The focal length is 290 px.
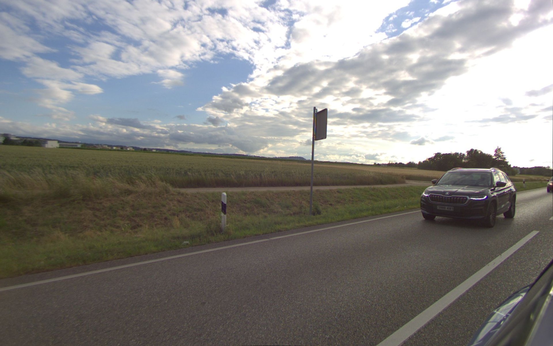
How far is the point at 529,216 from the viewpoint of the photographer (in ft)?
32.4

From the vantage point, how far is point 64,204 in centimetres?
797

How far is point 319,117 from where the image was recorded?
10504 millimetres

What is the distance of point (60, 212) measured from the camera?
765 centimetres

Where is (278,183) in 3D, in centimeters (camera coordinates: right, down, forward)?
(40, 85, 1811)

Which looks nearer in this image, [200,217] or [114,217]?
[114,217]

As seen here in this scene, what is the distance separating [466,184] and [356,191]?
8.10 meters

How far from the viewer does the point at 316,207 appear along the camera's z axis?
35.3ft

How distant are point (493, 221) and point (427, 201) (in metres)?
1.67

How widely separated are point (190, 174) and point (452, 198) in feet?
40.0

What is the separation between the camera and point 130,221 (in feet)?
26.9

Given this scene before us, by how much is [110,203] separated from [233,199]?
4.22m

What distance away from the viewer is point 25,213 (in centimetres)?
718

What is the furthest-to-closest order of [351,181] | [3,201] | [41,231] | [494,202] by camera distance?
1. [351,181]
2. [494,202]
3. [3,201]
4. [41,231]

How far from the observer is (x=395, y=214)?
994 cm

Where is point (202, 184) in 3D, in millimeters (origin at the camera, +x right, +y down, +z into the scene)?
(-3651, 739, 14904)

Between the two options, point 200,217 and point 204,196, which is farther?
point 204,196

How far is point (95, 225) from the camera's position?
7516 millimetres

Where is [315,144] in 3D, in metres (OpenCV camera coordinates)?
(1.56, -0.87, 10.45)

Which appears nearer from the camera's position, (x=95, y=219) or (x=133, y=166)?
(x=95, y=219)

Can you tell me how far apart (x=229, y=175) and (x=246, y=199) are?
6226 mm

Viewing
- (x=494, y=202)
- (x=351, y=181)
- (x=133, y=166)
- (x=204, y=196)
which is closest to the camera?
(x=494, y=202)

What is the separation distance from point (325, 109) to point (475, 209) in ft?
17.4
